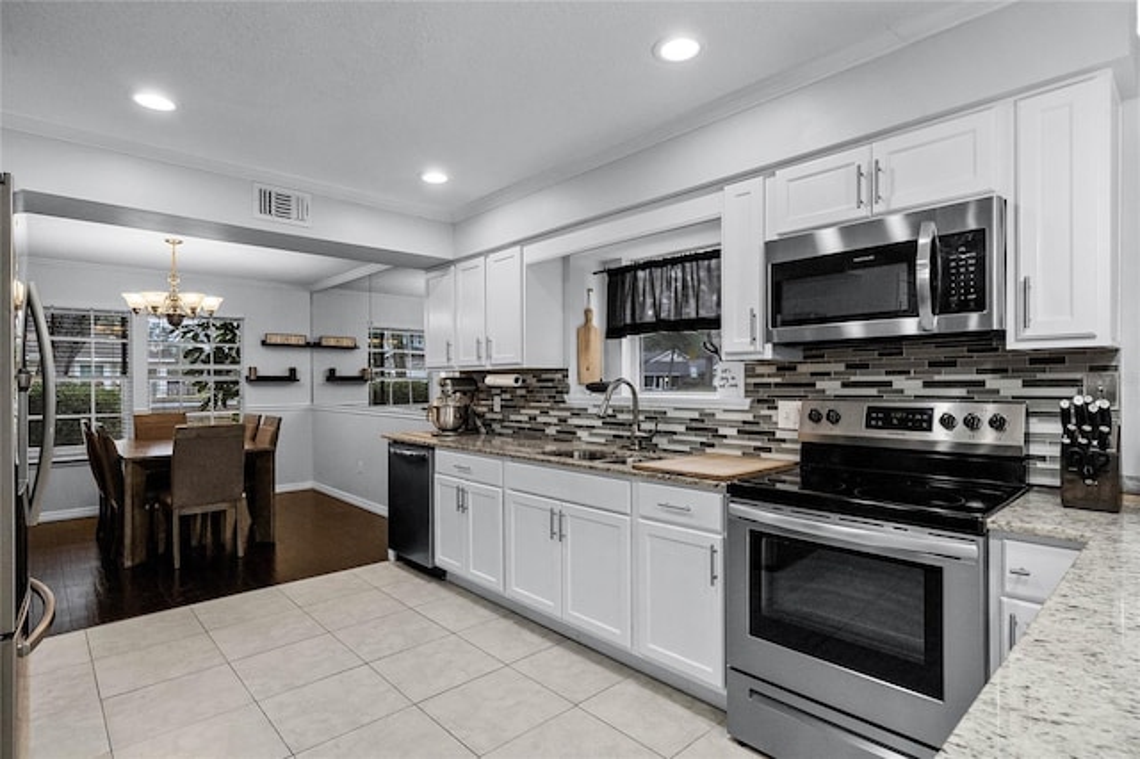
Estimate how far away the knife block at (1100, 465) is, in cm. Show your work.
Opposite edges: (1113, 433), (1113, 513)
True span ≈ 22.3 cm
Apparent span = 513 - 433 = 80 px
Focal length ≈ 640 px
Depth = focal length * true span / apparent span = 640 * 22.3 / 80 = 178.4 cm
